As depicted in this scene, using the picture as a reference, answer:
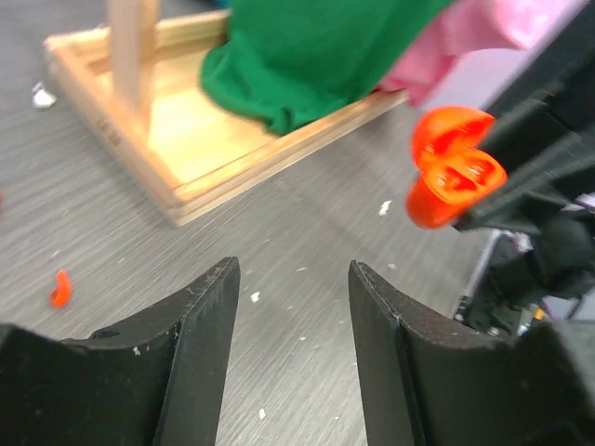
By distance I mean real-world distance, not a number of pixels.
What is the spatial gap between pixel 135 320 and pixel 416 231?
1.526ft

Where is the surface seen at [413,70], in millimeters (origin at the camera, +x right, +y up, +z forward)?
(157, 210, 493)

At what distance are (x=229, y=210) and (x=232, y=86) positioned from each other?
195 millimetres

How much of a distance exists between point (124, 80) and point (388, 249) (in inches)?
13.66

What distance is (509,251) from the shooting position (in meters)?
0.54

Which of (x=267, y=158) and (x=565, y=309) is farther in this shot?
(x=565, y=309)

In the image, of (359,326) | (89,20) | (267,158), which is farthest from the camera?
(89,20)

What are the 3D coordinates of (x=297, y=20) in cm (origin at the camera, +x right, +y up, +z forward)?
(-0.1, 25.5, 45.4)

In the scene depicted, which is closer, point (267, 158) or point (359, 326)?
point (359, 326)

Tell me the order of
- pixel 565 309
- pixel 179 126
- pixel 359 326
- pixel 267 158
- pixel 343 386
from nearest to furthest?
pixel 359 326 → pixel 343 386 → pixel 267 158 → pixel 179 126 → pixel 565 309

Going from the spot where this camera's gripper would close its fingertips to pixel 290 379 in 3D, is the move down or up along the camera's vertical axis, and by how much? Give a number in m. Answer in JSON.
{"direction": "down", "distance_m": 0.127}

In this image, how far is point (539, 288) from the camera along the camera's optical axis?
43.6 cm

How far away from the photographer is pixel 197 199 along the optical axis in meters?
0.35

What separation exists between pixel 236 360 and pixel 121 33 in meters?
0.29

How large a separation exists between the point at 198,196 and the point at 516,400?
0.34 metres

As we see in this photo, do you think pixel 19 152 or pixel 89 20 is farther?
pixel 89 20

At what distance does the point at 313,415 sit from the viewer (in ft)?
1.08

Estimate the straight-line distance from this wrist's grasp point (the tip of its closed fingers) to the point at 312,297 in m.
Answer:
0.25

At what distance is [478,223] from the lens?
16.1 cm

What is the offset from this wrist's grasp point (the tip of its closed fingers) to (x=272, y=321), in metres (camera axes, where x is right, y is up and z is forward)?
(-0.022, -0.078, 0.210)

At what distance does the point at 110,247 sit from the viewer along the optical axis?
0.34 metres

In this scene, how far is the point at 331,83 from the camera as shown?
1.690 ft

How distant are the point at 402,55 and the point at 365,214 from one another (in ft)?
0.66

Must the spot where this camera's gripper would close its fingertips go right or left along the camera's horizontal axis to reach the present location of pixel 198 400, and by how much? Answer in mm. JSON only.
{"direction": "left", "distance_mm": 19}

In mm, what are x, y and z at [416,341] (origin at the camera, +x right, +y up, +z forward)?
(22, -22, 67)

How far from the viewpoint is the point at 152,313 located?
0.09m

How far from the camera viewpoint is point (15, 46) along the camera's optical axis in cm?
41.5
